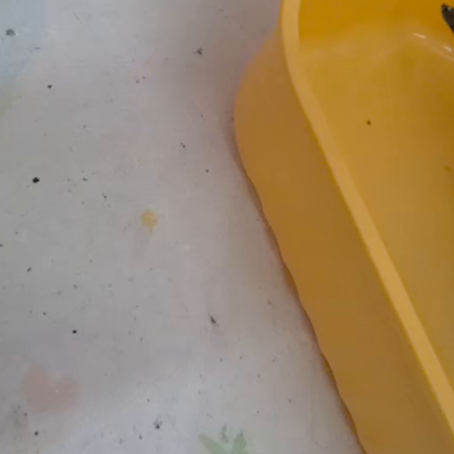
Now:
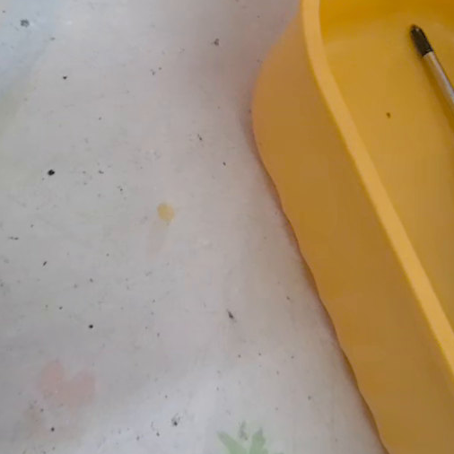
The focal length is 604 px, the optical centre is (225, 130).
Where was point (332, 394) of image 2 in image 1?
[312, 397]
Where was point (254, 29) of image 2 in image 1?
[237, 38]
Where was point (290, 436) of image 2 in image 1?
[270, 438]
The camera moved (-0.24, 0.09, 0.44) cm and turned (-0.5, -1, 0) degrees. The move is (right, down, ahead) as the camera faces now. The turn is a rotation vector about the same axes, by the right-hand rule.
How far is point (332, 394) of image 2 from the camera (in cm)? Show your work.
In image 1: (312, 397)
Lens distortion: small, but non-square pixels can throw off triangulation
Depth by eye ~ 20.5 cm
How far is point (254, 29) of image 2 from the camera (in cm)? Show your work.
In image 1: (237, 38)
Lens distortion: small, but non-square pixels can throw off triangulation
Depth by eye ~ 25.1 cm
